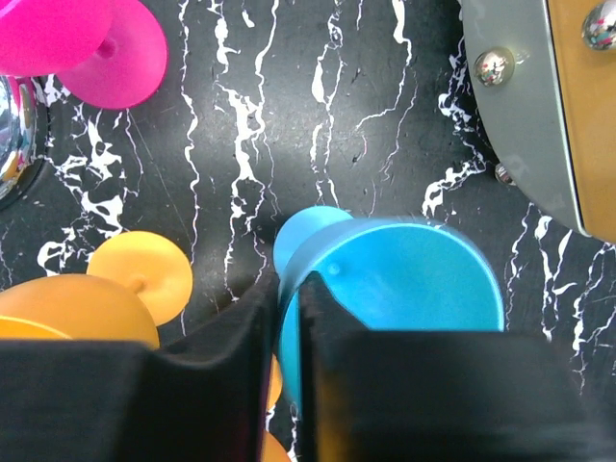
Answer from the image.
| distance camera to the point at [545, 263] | 32.9 centimetres |
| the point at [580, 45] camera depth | 17.7 centimetres |
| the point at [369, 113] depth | 28.1 centimetres |
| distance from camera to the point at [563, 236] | 32.7 centimetres |
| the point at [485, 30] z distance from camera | 23.6 centimetres |
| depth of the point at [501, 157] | 26.4 centimetres |
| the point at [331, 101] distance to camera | 27.5 centimetres |
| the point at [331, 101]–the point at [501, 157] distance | 12.7 centimetres |
